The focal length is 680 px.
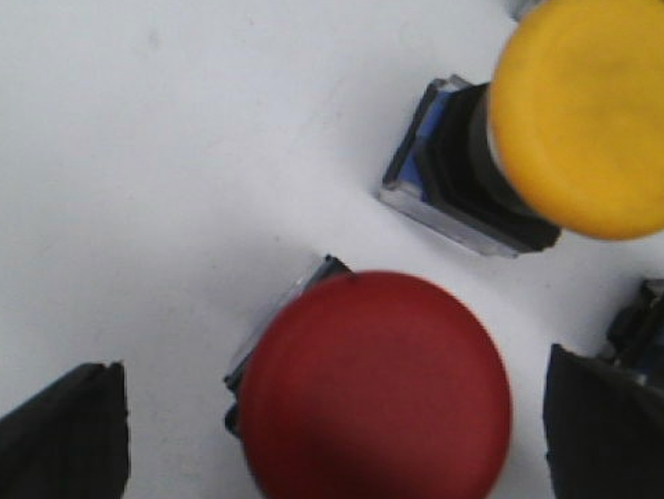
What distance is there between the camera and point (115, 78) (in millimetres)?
165

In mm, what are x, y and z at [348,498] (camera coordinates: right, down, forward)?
(2, 33, 92)

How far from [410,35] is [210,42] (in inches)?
2.02

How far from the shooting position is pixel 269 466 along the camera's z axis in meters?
0.09

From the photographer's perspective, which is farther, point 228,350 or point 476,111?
point 228,350

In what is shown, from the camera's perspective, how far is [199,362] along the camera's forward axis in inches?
6.45

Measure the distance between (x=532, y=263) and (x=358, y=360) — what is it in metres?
0.10

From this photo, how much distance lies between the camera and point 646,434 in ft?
0.28

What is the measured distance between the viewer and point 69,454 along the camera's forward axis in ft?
0.30

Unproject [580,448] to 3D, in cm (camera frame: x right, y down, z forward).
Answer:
(3.8, 3.0, 10.3)

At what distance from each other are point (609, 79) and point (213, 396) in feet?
0.37

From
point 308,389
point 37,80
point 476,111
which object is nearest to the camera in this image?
point 308,389

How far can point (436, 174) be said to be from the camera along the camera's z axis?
0.461 feet

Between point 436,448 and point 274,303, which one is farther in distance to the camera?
point 274,303

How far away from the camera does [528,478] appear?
6.84 inches

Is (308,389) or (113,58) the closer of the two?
(308,389)

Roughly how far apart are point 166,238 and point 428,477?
0.10m

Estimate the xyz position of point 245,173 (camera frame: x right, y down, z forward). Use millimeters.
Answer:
(-22, -19, 168)

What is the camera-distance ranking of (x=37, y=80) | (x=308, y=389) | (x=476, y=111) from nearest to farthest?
(x=308, y=389) < (x=476, y=111) < (x=37, y=80)

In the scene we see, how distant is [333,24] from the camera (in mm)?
173

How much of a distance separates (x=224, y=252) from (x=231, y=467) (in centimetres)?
5.2

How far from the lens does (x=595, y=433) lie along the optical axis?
9.9cm

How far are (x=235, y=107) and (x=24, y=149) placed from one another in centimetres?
5.0
